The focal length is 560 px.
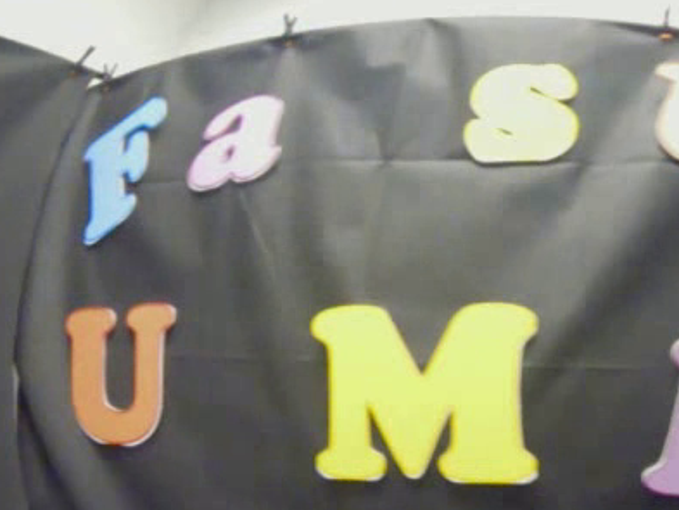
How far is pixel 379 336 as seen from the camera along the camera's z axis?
87.6cm

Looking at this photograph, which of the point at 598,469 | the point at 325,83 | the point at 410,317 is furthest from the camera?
the point at 325,83

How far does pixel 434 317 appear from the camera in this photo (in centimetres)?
85.3

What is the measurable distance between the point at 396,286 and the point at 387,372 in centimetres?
15.4

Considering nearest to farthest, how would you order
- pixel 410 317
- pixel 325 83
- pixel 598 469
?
pixel 598 469, pixel 410 317, pixel 325 83

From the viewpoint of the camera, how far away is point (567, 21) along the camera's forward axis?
3.170 feet

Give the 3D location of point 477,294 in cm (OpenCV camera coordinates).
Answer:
(21.5, 7.2, 83.7)

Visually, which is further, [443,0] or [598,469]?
[443,0]

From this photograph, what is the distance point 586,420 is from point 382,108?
2.381 ft

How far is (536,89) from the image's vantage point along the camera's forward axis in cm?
92.5

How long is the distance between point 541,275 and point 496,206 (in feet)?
0.499

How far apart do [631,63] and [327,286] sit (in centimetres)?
70.2

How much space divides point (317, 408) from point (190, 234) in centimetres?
47.8

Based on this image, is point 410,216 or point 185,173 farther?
point 185,173

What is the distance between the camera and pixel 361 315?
89.7 centimetres

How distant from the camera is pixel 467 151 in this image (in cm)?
92.5

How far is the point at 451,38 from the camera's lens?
102.8 cm

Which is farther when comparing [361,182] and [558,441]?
[361,182]

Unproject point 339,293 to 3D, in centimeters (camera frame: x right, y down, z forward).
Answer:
(0.2, 7.0, 92.2)

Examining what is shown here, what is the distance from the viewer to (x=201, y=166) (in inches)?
44.23

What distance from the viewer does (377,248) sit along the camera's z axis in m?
0.920

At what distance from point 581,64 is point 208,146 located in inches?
29.17

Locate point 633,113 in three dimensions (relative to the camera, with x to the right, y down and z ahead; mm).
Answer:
(464, -305, 851)
